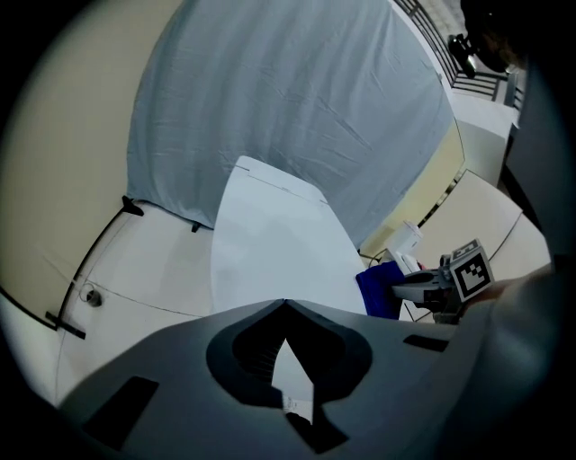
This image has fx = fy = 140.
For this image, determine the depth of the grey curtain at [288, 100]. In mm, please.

Around 474 millimetres.

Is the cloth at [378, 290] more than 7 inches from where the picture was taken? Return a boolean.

true

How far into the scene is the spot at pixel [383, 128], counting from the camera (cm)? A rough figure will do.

61 centimetres.

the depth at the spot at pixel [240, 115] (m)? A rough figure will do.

About 0.48 metres.

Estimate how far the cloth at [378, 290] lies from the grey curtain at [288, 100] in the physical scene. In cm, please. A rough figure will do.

Roughly 76 centimetres.

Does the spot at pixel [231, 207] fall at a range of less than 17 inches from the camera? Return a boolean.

true

